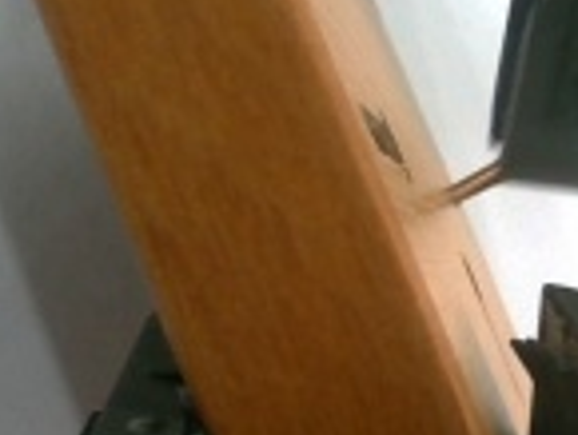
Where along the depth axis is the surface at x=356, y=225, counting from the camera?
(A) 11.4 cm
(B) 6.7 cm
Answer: (B)
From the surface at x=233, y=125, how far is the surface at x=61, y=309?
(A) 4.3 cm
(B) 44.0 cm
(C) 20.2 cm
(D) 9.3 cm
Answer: (D)
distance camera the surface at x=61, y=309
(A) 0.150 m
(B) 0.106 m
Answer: (A)
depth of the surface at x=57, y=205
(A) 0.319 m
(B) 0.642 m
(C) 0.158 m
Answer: (C)
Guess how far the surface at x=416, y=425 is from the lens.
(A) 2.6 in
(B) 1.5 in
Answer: (A)
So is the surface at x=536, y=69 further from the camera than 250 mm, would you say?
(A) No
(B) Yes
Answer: (A)
